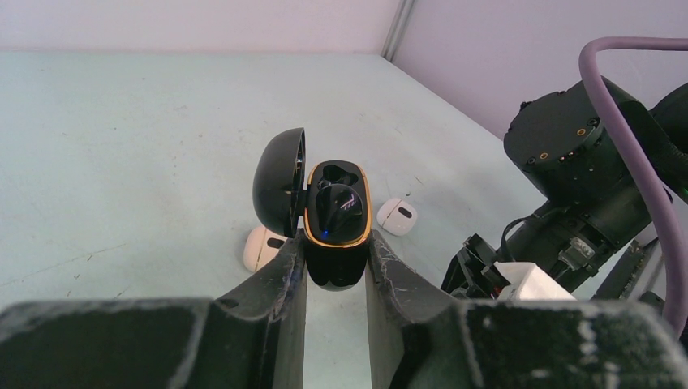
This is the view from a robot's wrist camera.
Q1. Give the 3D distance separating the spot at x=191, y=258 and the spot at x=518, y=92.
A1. 0.709 meters.

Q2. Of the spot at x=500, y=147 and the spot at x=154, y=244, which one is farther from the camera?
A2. The spot at x=500, y=147.

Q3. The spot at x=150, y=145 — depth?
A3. 0.422 meters.

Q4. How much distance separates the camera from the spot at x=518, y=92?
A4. 0.735 meters.

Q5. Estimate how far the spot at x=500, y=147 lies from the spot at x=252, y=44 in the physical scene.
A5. 0.552 meters.

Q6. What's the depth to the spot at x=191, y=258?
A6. 0.326 meters.

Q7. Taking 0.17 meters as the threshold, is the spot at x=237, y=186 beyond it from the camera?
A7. Yes.

